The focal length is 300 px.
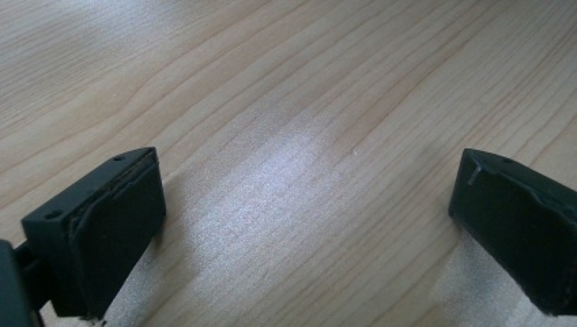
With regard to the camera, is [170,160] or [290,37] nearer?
[170,160]

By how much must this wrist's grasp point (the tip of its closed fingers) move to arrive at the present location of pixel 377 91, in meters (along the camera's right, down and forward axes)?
(0.025, -0.030, 0.005)

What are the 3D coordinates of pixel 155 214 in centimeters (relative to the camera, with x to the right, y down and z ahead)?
(-3.7, 1.4, 8.3)

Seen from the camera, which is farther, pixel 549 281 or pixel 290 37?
pixel 290 37

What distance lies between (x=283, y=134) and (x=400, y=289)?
0.208 ft

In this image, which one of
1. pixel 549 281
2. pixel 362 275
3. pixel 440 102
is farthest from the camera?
pixel 440 102

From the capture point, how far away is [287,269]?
91 millimetres

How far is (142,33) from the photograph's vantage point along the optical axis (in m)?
0.125

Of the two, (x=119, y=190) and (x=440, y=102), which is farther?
(x=440, y=102)

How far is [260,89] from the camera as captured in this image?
0.379 ft

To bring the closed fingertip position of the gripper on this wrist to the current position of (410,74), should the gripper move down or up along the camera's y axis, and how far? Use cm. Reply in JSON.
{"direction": "up", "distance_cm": 3.8}

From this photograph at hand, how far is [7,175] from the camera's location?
0.100 m

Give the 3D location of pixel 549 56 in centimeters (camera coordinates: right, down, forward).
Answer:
(11.1, -4.6, 12.5)

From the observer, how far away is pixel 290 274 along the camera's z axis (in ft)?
0.295

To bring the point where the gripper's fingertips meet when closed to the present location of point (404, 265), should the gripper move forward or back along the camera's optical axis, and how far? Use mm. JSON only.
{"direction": "back", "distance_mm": 20}

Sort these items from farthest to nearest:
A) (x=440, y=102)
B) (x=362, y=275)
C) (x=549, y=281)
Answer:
(x=440, y=102) → (x=362, y=275) → (x=549, y=281)

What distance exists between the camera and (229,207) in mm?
97

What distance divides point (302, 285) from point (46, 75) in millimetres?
126

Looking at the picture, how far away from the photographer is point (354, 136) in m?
0.108

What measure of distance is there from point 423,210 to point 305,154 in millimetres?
44

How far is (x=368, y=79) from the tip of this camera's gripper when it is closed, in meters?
0.043

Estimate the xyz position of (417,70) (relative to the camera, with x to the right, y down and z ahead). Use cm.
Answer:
(5.3, -3.8, 12.1)

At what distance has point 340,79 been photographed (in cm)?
11.8

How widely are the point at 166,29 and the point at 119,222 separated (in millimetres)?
96

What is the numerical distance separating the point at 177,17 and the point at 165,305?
0.116 metres

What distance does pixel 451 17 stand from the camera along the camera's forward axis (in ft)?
0.437

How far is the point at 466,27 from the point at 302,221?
0.114m
